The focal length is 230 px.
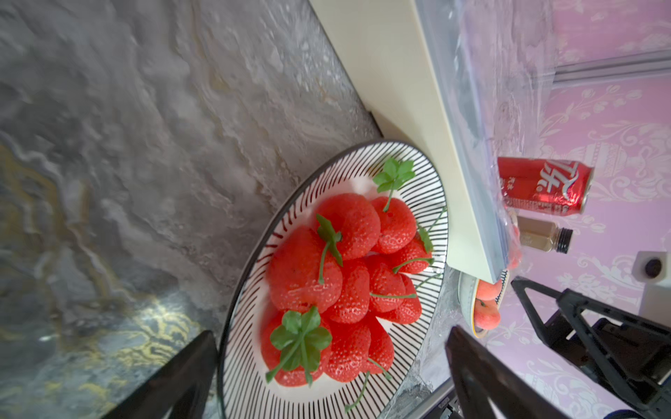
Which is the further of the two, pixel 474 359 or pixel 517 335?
pixel 517 335

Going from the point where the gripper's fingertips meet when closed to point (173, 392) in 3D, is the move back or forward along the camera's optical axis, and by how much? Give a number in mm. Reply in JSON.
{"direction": "back", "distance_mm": 25}

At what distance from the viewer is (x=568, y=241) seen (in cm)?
40.5

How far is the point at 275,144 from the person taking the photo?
0.133 meters

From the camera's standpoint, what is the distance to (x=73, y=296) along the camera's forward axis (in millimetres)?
90

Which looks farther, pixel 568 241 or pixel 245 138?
pixel 568 241

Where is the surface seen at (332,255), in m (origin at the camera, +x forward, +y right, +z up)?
(0.122, 0.000, -0.024)

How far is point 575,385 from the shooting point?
1.775 feet

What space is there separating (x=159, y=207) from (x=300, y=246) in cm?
6.4

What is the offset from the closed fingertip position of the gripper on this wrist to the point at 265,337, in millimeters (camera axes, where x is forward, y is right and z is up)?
(34, -37, -17)

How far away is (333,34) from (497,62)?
311 mm

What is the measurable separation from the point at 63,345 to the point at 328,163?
125 millimetres

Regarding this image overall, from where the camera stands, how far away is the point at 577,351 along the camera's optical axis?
0.848 feet

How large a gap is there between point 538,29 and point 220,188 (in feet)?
1.978

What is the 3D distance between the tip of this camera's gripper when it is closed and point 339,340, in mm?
58

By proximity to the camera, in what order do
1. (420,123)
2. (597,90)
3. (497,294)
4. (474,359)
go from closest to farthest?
(474,359) → (420,123) → (497,294) → (597,90)

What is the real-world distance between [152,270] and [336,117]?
0.129 meters

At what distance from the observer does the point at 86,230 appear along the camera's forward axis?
8.9 centimetres

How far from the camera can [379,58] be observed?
0.133 meters

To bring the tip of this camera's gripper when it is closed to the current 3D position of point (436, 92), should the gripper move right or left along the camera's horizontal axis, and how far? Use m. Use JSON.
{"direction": "right", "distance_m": 0.057}

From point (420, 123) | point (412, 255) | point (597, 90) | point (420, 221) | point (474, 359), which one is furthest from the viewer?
point (597, 90)

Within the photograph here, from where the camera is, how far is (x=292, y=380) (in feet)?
0.397

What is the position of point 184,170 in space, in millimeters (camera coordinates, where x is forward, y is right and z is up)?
(107, -68, 15)

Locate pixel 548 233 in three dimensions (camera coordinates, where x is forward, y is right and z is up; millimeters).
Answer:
(419, 385, -47)

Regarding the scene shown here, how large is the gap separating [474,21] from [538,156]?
0.565 m

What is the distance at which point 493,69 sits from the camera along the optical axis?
1.056 ft
